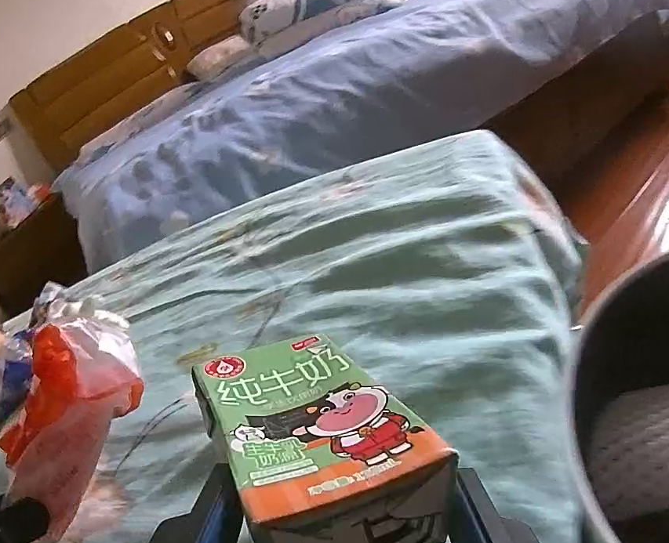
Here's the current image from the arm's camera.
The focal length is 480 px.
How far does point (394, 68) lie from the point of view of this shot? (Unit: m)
Maybe 0.721 m.

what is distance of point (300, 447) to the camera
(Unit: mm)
It's roughly 103 mm from the lens.

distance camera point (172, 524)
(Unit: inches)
Depth: 3.3 in.

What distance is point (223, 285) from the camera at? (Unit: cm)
The camera is 34.3 cm from point (223, 285).

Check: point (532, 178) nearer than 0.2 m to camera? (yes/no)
no

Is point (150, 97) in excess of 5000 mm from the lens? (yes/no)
no

